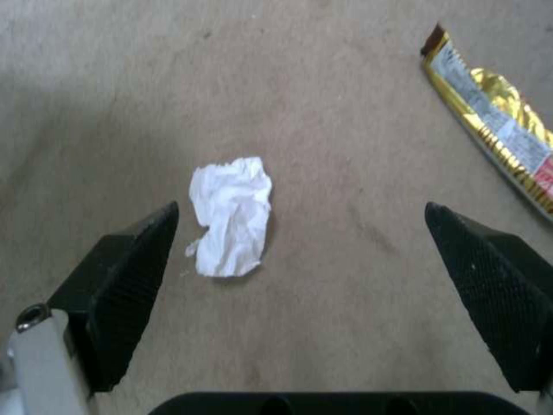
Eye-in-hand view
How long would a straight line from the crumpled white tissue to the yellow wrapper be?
It's about 0.289 meters.
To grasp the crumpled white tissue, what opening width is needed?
0.077 meters
